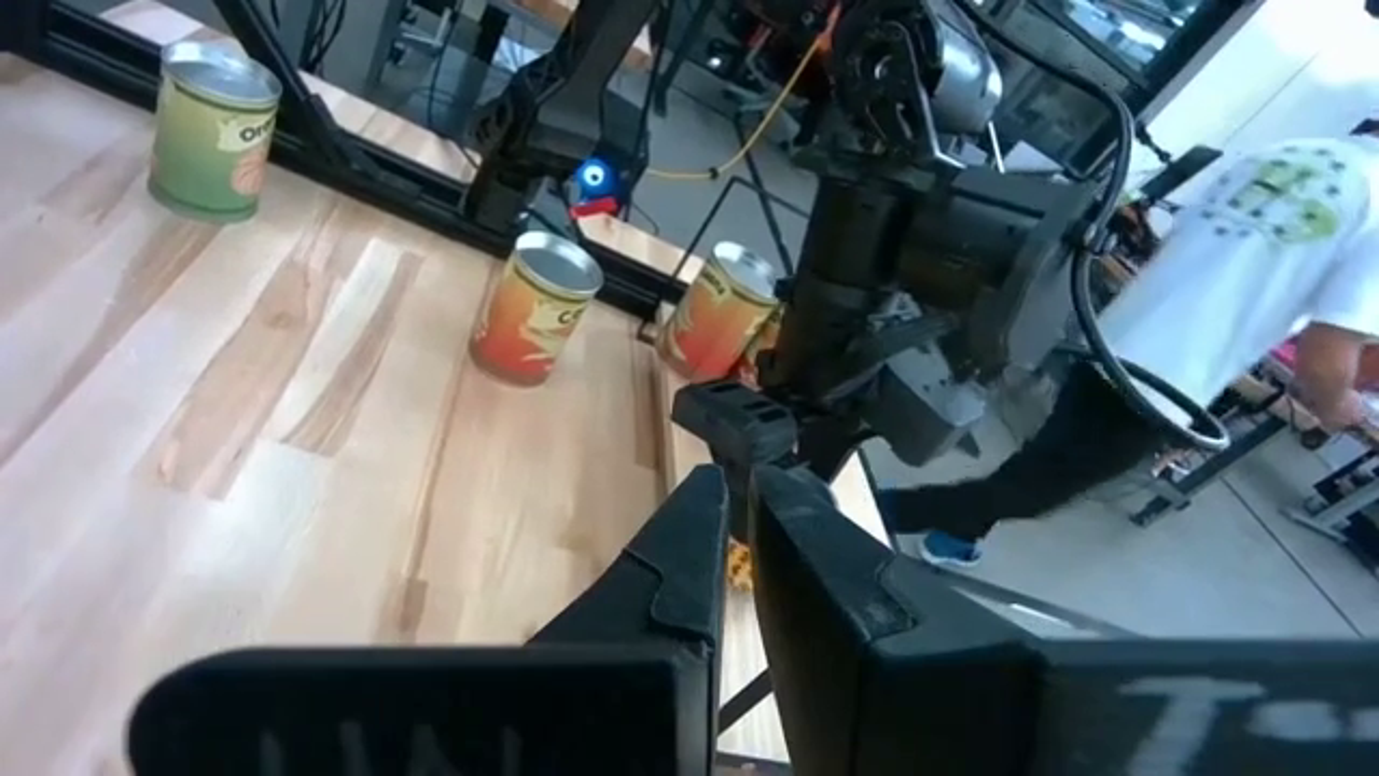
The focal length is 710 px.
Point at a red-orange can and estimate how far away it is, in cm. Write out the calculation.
Location: (725, 305)
Opposite edges: (681, 374), (758, 257)
Span in the image = √((758 − 681)² + (374 − 257)²) = 140 px
True span ≈ 11.3 cm
Distance = focal length × true span / span in the image = 710 × 11.3 / 140 = 57.3 cm
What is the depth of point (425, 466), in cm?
44.0
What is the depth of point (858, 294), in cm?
35.6
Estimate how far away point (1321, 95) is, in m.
3.598
